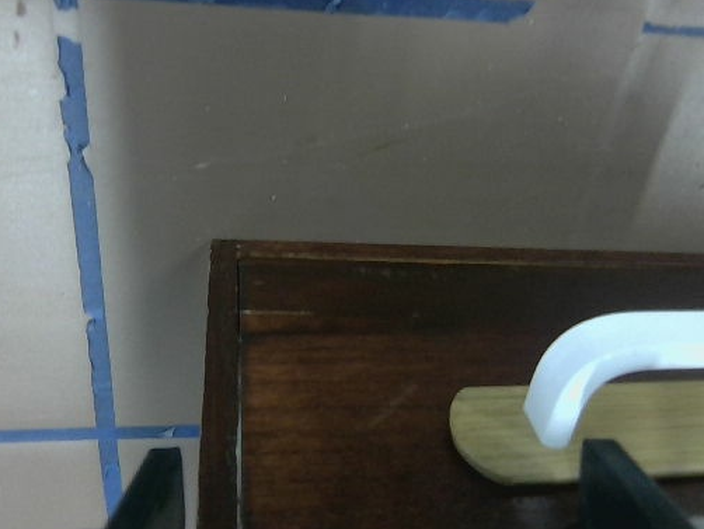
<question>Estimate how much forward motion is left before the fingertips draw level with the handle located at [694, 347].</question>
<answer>4.6 centimetres</answer>
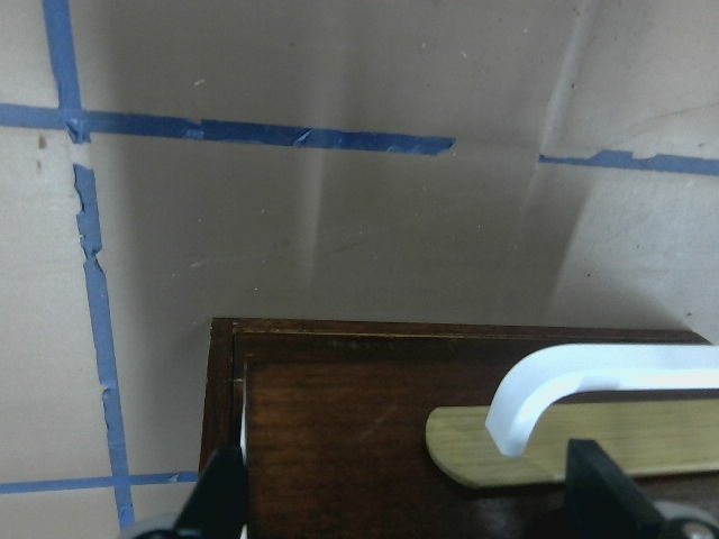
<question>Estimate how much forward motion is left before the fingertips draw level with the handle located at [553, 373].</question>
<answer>3.4 centimetres</answer>
